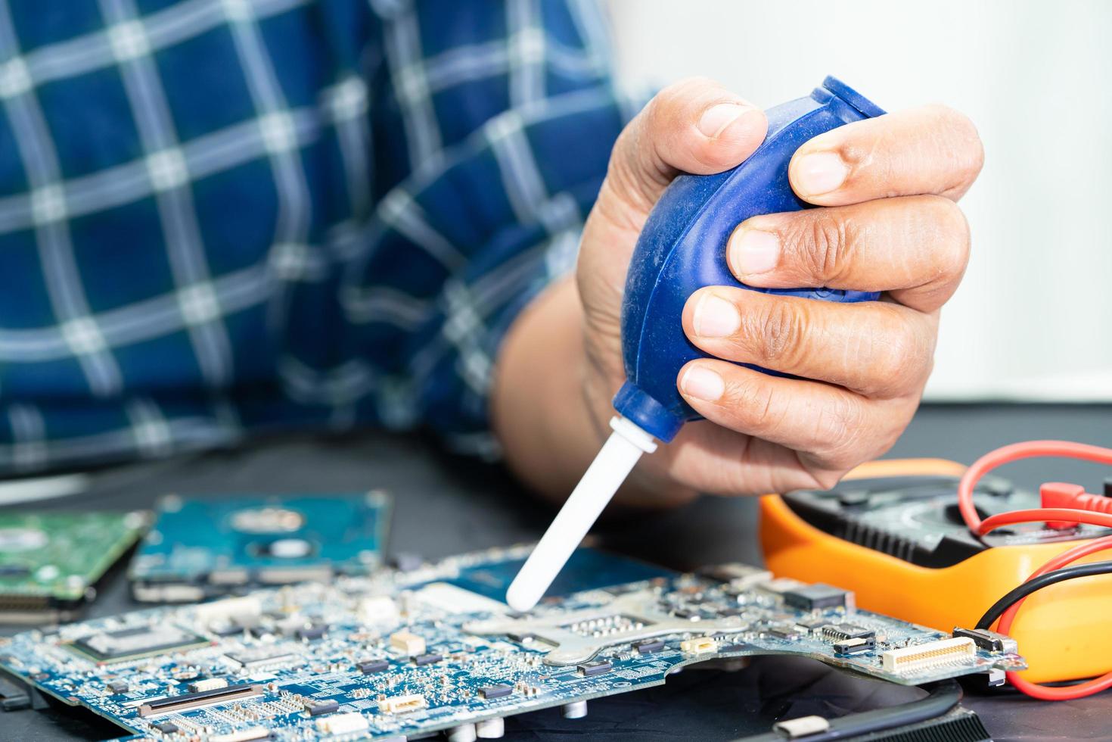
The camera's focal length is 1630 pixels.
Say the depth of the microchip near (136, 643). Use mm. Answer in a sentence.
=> Measured from the camera, the microchip near (136, 643) is 414 millimetres away.
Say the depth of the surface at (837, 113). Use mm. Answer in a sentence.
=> Measured from the camera, the surface at (837, 113) is 383 millimetres away.
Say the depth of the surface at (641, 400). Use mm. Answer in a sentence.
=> Measured from the camera, the surface at (641, 400) is 394 millimetres away.
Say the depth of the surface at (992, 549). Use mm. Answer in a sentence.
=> Measured from the camera, the surface at (992, 549) is 387 millimetres away.
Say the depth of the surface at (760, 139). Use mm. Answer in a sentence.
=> Measured from the camera, the surface at (760, 139) is 378 millimetres away.
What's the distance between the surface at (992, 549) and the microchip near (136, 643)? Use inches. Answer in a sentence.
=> The vector from the surface at (992, 549) to the microchip near (136, 643) has a length of 8.4 inches.
